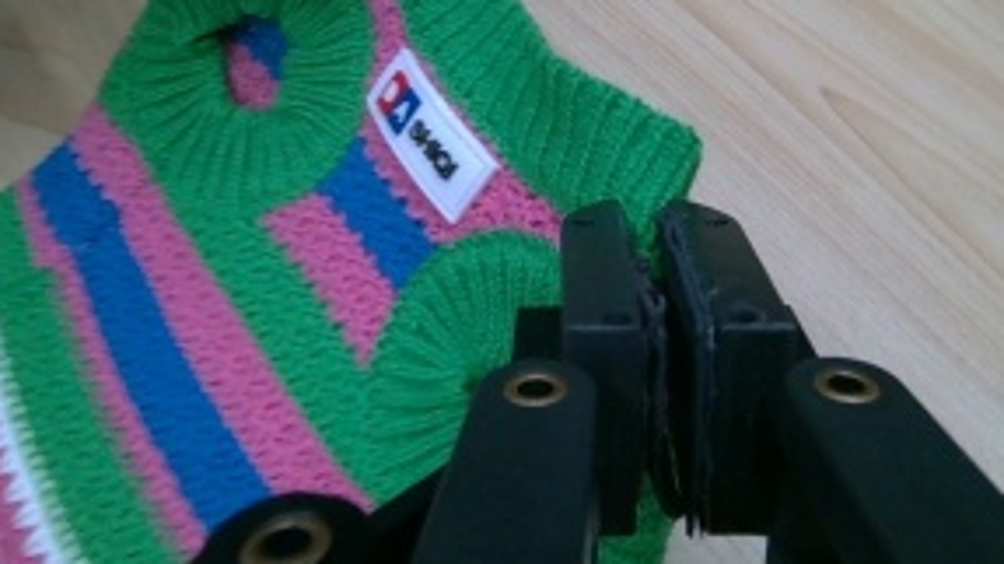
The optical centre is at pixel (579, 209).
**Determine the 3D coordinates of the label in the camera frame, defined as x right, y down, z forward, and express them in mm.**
(-26, -11, 143)

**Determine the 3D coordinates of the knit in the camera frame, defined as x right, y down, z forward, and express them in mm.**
(-79, 25, 156)

